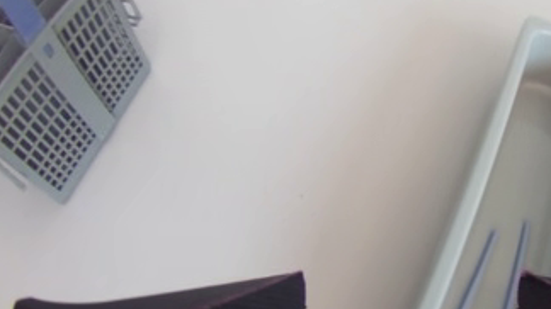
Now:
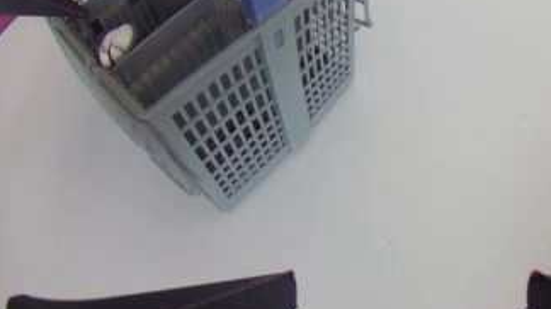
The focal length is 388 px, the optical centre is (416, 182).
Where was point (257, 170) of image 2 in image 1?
[77, 162]
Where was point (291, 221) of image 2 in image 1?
[107, 197]
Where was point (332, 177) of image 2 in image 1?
[134, 153]
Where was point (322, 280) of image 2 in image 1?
[130, 241]
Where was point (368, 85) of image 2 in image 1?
[164, 69]
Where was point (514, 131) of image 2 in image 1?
[290, 70]
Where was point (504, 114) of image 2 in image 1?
[281, 57]
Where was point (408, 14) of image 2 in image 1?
out of view
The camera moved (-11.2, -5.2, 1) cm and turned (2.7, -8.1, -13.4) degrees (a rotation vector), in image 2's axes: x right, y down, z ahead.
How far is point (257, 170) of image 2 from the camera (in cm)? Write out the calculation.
Same point in image 1: (77, 162)
Lens distortion: too large to triangulate
Depth by eye ≈ 23.2 cm
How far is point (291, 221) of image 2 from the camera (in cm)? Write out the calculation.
Same point in image 1: (107, 197)
Lens distortion: too large to triangulate
Depth by eye ≈ 23.7 cm
